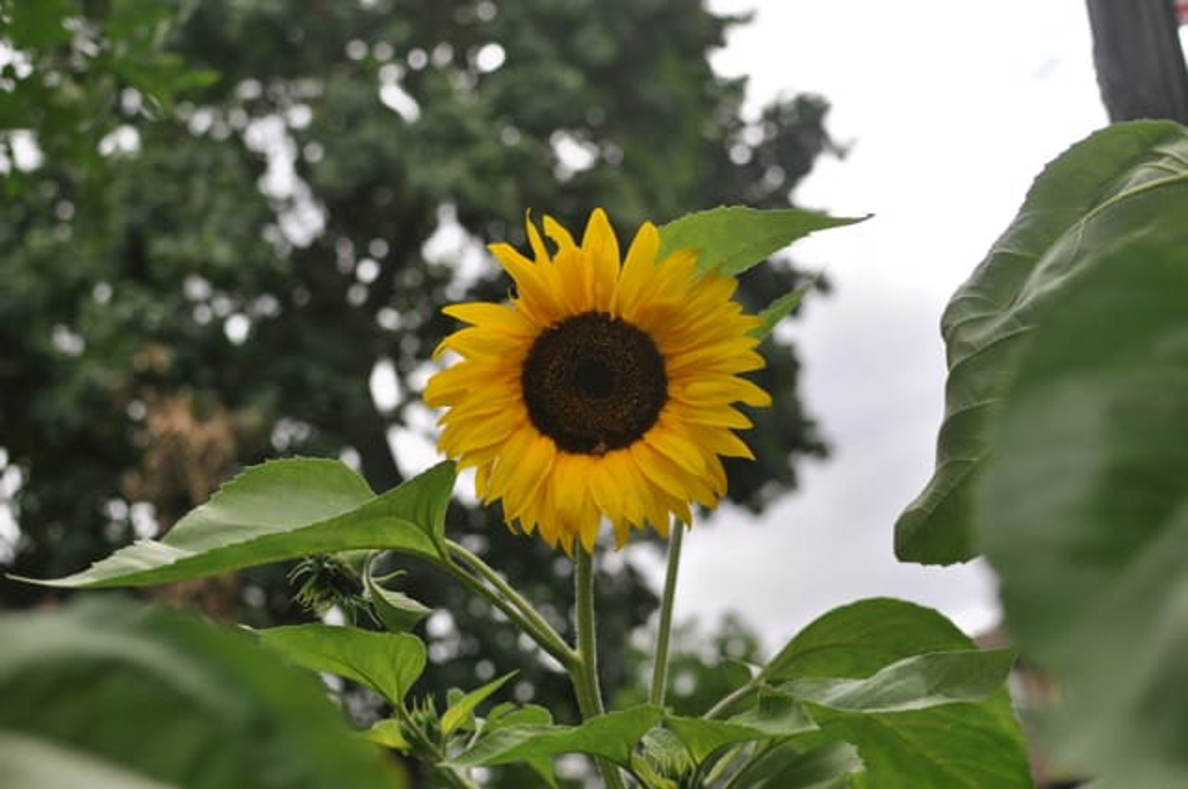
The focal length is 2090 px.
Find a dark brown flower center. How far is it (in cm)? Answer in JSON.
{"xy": [593, 383], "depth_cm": 103.7}
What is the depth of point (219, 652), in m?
0.486
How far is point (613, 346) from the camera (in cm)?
102.9
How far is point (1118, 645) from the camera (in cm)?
47.9
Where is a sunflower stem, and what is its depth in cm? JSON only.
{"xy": [667, 615], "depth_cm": 90.9}
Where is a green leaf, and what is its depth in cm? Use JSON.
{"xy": [283, 526], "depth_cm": 81.2}
